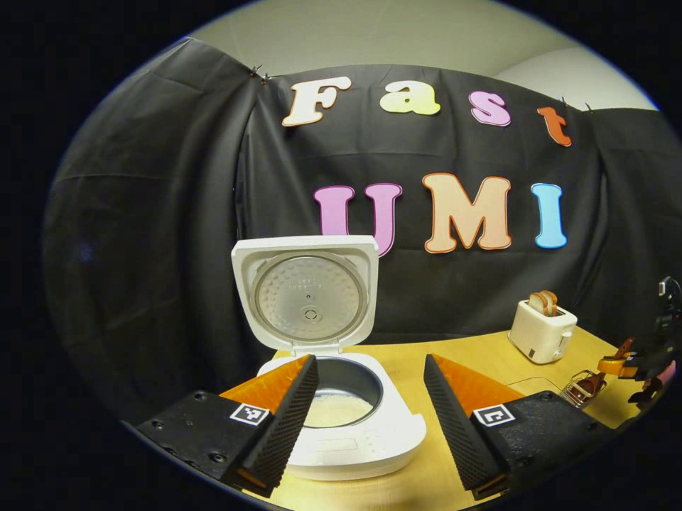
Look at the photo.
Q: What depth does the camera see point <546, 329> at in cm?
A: 37.6
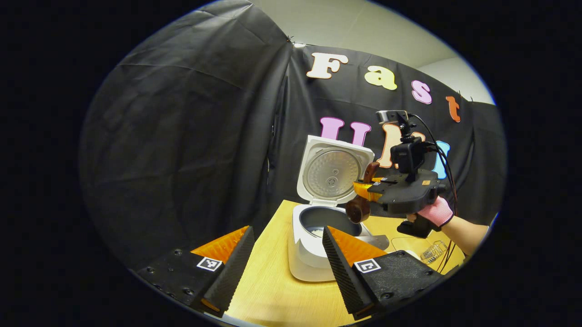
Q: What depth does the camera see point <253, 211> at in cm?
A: 86.2
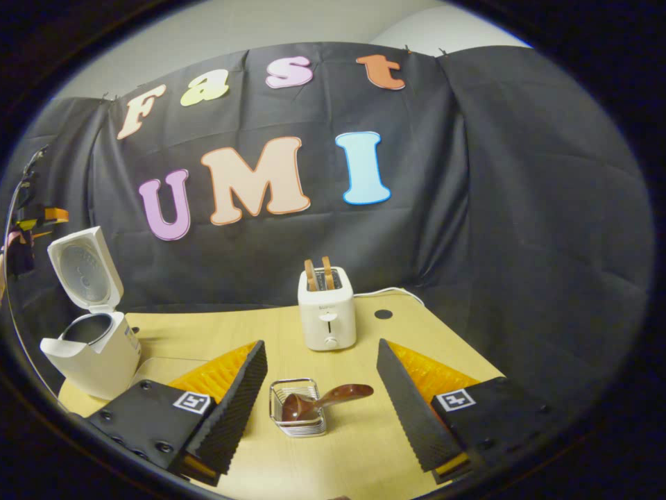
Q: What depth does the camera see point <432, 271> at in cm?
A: 78.8
